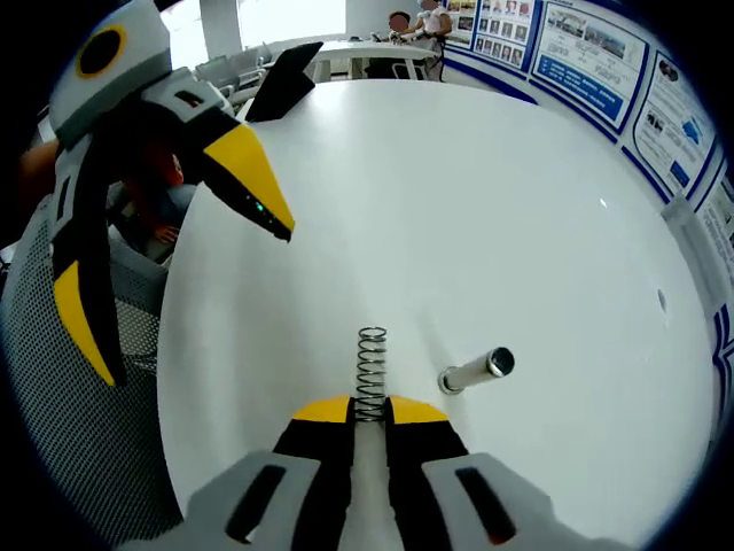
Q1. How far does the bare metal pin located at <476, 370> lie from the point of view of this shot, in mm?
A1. 82 mm

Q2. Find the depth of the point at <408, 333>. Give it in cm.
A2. 14.0 cm

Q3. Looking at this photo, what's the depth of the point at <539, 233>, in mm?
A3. 185 mm

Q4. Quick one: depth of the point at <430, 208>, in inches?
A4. 7.6 in

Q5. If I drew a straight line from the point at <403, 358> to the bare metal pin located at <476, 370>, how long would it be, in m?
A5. 0.056 m

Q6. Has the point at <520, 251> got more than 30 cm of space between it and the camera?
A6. No

